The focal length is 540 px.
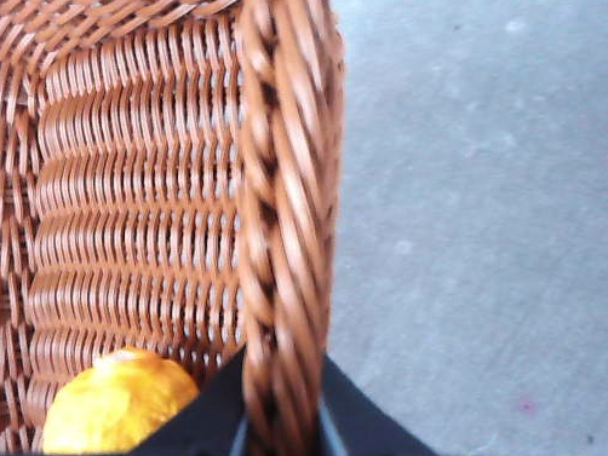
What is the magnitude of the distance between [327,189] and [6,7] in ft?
0.62

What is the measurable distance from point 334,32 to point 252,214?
39mm

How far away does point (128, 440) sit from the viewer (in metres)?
0.14

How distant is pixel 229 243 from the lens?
182 millimetres

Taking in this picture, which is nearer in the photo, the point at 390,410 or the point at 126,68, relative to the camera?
the point at 126,68

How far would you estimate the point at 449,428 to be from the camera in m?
0.34

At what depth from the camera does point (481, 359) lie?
1.127ft

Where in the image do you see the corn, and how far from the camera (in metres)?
(119,400), 0.150 metres

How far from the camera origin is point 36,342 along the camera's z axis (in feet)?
0.75

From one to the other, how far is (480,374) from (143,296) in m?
0.23

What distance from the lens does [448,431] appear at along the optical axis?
1.103 feet

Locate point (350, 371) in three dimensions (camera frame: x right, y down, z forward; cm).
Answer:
(3.1, 9.6, 36.2)

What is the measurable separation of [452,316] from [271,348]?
28.3cm

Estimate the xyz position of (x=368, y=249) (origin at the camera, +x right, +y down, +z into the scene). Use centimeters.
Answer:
(4.5, 1.5, 38.4)

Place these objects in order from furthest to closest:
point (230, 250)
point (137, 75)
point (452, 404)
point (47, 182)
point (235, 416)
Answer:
point (452, 404)
point (47, 182)
point (137, 75)
point (230, 250)
point (235, 416)

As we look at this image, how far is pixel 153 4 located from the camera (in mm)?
199

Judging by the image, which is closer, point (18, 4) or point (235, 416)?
point (235, 416)

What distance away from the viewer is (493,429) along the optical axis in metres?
0.33
